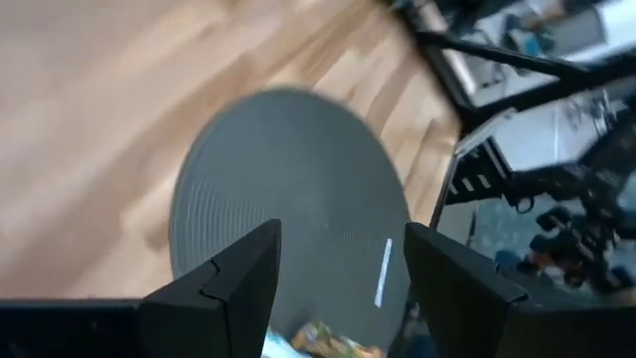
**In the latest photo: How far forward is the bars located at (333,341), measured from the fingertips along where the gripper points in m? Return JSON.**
{"answer_m": 0.178}

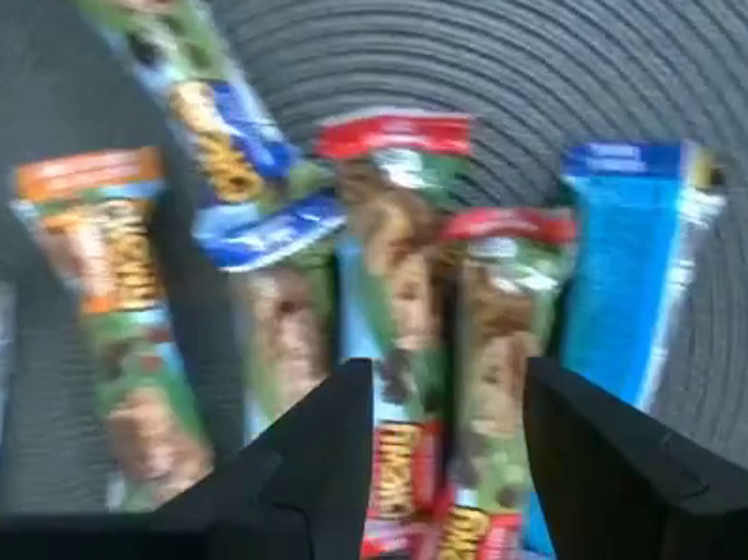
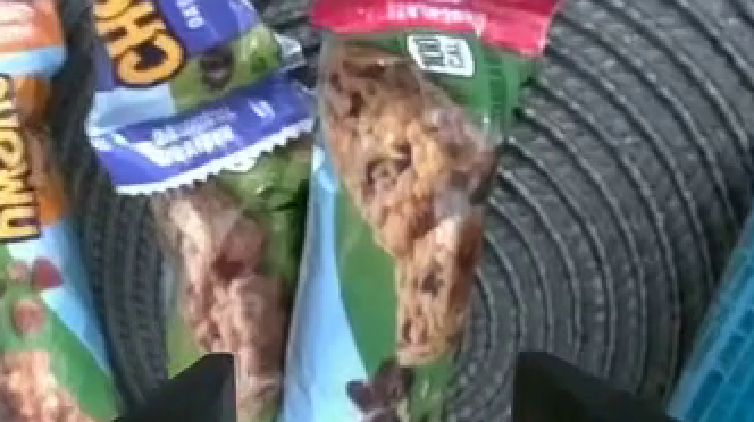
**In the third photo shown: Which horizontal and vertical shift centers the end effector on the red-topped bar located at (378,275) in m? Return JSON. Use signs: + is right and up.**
{"right_m": 0.000, "up_m": 0.013}

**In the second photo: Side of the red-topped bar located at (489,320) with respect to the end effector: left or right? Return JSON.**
{"answer": "right"}

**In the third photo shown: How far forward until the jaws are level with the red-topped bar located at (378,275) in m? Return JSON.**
{"answer_m": 0.008}

